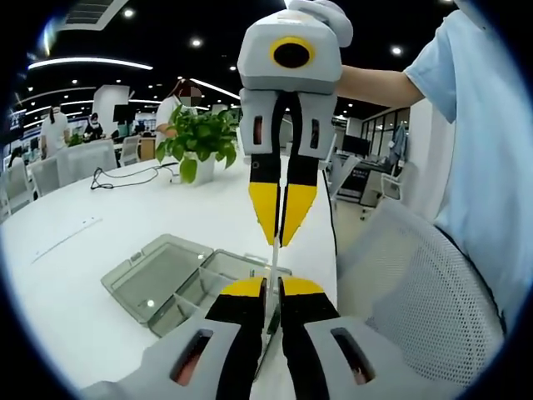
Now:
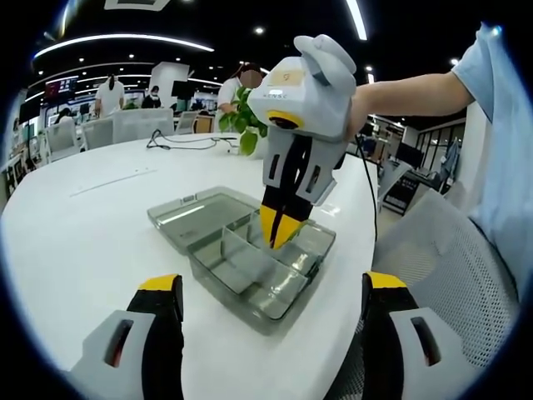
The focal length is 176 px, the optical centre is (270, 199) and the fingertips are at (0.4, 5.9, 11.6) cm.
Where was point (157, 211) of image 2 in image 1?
[110, 278]
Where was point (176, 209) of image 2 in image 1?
[127, 271]
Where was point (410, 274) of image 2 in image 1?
[376, 288]
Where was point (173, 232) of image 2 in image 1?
[131, 301]
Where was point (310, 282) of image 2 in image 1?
[272, 338]
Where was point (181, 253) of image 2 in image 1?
[144, 326]
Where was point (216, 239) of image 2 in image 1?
[172, 304]
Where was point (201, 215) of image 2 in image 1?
[152, 276]
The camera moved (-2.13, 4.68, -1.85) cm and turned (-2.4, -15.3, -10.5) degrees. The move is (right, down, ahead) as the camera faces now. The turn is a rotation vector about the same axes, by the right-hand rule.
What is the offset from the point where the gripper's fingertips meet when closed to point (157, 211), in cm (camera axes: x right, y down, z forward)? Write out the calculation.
Match in image 1: (110, 278)
Lens distortion: too large to triangulate
Depth ≈ 22.4 cm
Right of the camera ≈ -16.9 cm
Down from the camera ≈ 1.7 cm
Offset = (right, down, depth) - fingertips = (-16.9, 1.7, 22.4) - (0.4, 5.9, 11.6) = (-17.3, -4.2, 10.8) cm
Between the fingers? no
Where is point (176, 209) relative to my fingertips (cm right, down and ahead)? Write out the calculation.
Match in image 1: (127, 271)
Lens distortion: too large to triangulate
Depth ≈ 24.7 cm
Right of the camera ≈ -14.7 cm
Down from the camera ≈ 1.6 cm
Offset = (right, down, depth) - fingertips = (-14.7, 1.6, 24.7) - (0.4, 5.9, 11.6) = (-15.1, -4.3, 13.1) cm
Between the fingers? no
